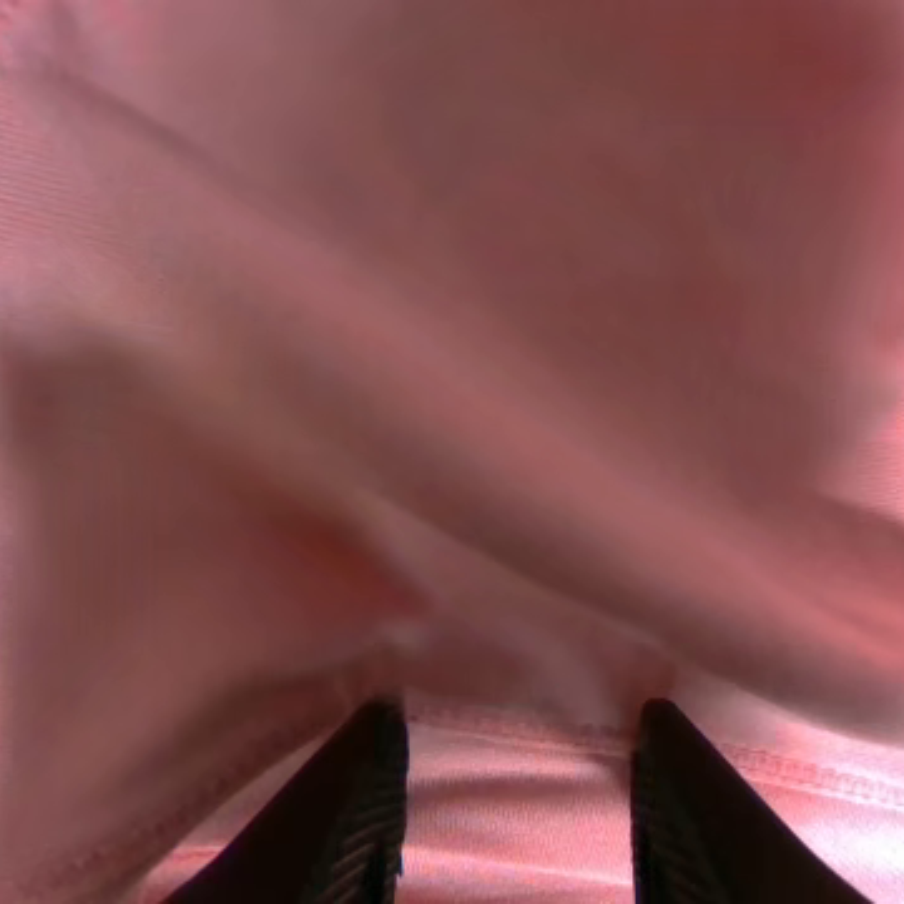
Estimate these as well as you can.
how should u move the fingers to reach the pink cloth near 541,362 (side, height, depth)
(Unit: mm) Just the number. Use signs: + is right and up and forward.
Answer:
5, 41, 16
